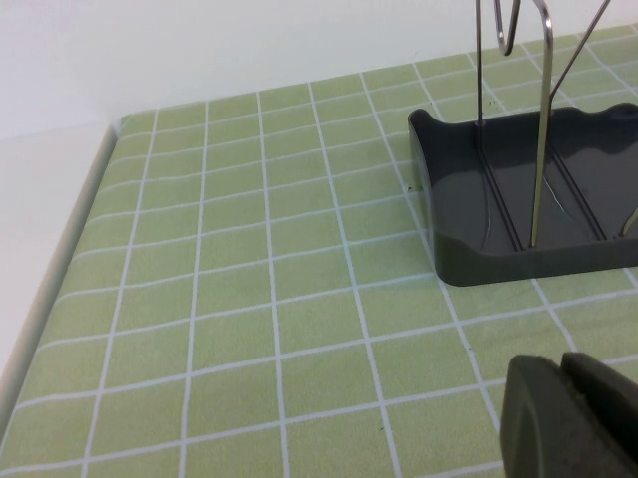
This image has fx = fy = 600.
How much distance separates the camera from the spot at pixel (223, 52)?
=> The range from the camera to the spot at pixel (223, 52) is 593 millimetres.
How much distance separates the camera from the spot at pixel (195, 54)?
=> The range from the camera to the spot at pixel (195, 54) is 591 millimetres.
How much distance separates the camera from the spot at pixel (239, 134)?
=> The range from the camera to the spot at pixel (239, 134) is 561 millimetres.
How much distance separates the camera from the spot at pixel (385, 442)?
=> The range from the camera to the spot at pixel (385, 442) is 288 millimetres.
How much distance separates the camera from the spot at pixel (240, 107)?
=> The range from the camera to the spot at pixel (240, 107) is 607 millimetres.
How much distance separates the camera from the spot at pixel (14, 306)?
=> The range from the camera to the spot at pixel (14, 306) is 418 millimetres.
